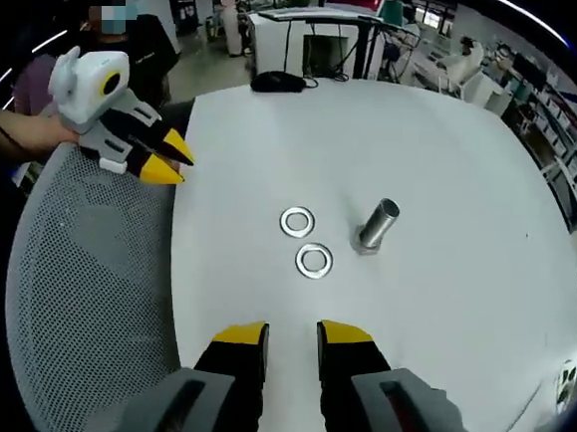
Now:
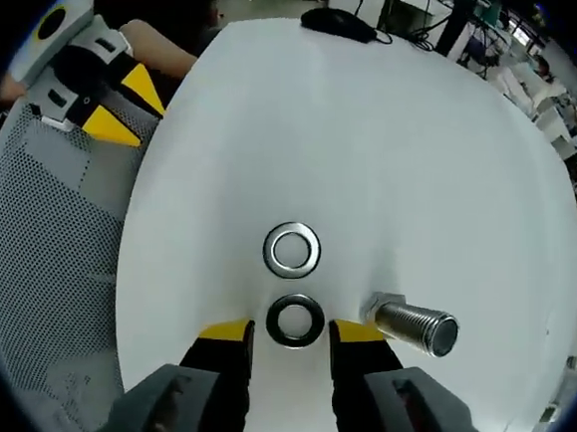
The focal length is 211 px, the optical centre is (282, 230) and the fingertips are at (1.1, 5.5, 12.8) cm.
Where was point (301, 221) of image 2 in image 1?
[297, 206]
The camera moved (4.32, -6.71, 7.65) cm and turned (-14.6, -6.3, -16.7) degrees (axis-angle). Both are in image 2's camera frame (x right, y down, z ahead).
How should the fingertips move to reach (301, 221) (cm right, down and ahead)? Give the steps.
Match in image 1: (297, 206)
Lens distortion: small
Corrected for the turn = (297, 206) rotated by (14.6, 6.3, 16.7) degrees = (337, 158)
Shift in y = 158 - 221 = -63 px
Pixels from centre = 158 - 230 = -72 px
Depth = (focal length · move down - pixels from centre · move ahead) / shift = (211 · (-6.71) - (-72) · 7.65) / (-63) = (-1415.81 - (-550.8)) / (-63) = -865.01 / (-63) = 13.7 cm
Right of the camera = (x - centre x) · depth / focal length = (301 - 282) · 13.7 / 211 = 1.2 cm
Down from the camera = (y - centre y) · depth / focal length = (221 - 230) · 13.7 / 211 = -0.6 cm
From the fingertips = (right, down, depth) - fingertips = (1.2, -0.6, 13.7) - (1.1, 5.5, 12.8) = (0.1, -6.1, 0.9) cm
Is that point where the fingertips would close? no
